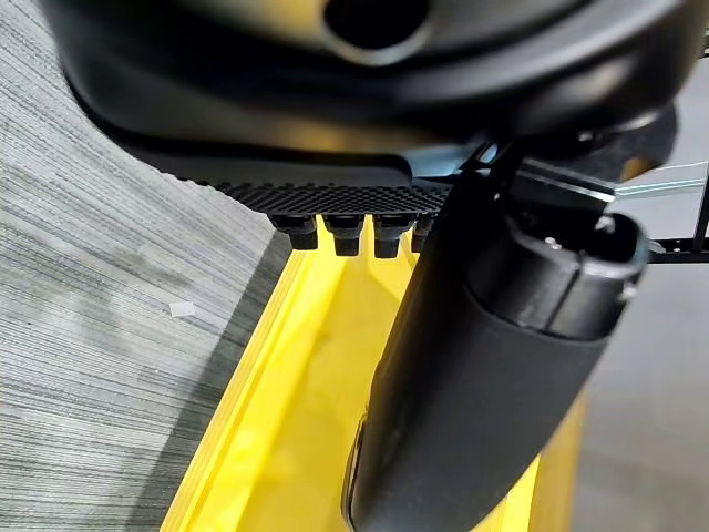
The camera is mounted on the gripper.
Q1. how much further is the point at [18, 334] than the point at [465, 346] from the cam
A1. approx. 42.2 centimeters

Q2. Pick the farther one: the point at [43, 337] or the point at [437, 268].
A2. the point at [43, 337]

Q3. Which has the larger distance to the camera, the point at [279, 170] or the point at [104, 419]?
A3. the point at [104, 419]

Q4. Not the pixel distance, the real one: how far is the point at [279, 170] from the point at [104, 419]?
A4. approx. 72.5 centimeters

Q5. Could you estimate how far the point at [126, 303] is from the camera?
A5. approx. 59.0 centimeters

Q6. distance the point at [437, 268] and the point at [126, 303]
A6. approx. 68.4 centimeters

